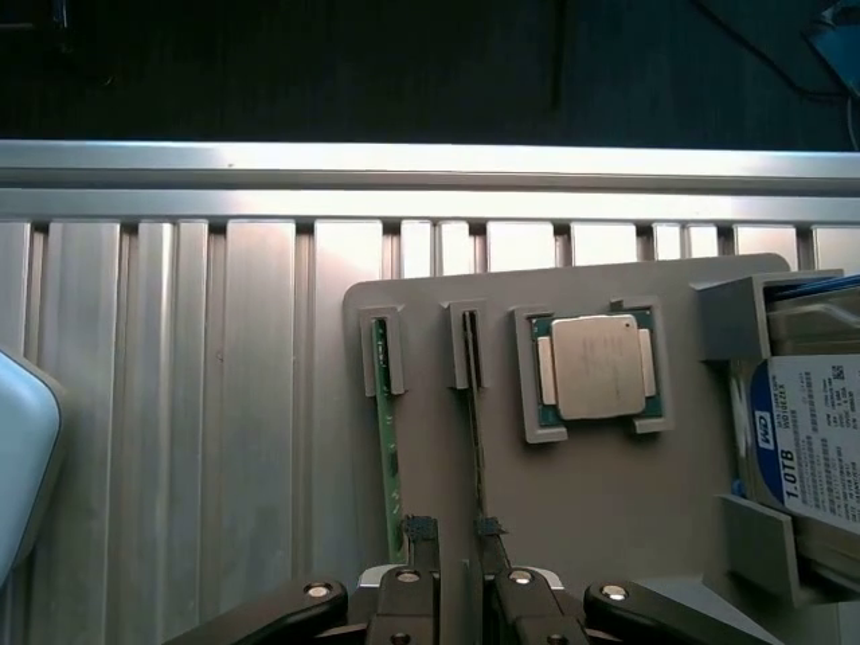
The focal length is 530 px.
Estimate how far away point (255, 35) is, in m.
1.130
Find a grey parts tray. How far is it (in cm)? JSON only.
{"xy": [610, 497], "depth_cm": 23.2}
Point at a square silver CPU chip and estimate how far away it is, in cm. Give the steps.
Position in the image: (595, 348)
Opposite edges: (593, 315), (603, 417)
Span in pixels = √((603 - 593)² + (417 - 315)²) = 102 px
Real span ≈ 4.3 cm
Depth = focal length × real span / span in pixels = 530 × 4.3 / 102 = 22.3 cm
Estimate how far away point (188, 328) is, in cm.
23.9
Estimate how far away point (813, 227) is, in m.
0.257
